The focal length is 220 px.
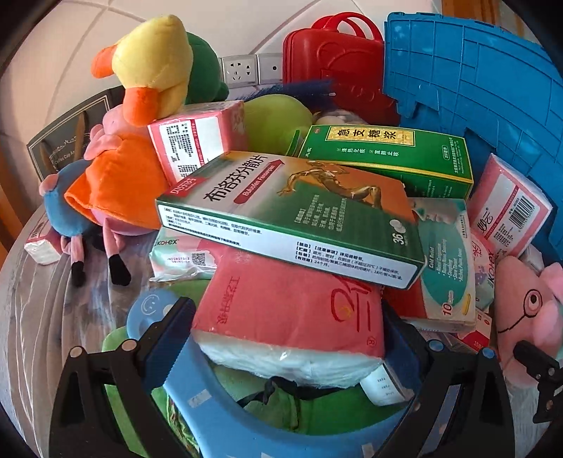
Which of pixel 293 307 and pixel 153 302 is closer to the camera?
pixel 293 307

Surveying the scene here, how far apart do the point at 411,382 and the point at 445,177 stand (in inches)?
5.51

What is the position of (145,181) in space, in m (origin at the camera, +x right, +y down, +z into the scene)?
(-0.133, -0.056, 0.178)

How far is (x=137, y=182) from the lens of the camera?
170 millimetres

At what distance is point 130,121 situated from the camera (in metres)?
0.139

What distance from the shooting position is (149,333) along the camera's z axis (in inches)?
2.83

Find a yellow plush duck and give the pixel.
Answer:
(155, 60)

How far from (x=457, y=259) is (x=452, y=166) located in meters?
0.072

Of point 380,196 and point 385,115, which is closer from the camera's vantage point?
point 380,196

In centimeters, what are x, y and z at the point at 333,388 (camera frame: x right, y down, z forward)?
(3.0, 8.6, 10.1)

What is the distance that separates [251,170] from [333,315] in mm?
102

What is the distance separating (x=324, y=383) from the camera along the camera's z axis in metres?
0.085

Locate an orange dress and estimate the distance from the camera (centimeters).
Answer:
[120, 187], 15.6 centimeters

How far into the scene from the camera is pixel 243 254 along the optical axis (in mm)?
107

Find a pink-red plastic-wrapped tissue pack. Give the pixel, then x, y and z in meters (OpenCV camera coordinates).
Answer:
[291,317], at (0.004, 0.031, 0.082)

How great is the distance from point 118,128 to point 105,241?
0.435 feet

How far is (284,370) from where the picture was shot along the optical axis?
0.080m

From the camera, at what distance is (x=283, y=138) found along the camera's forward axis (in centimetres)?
21.6

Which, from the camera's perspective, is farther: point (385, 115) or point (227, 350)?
point (385, 115)

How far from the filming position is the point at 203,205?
0.348 ft
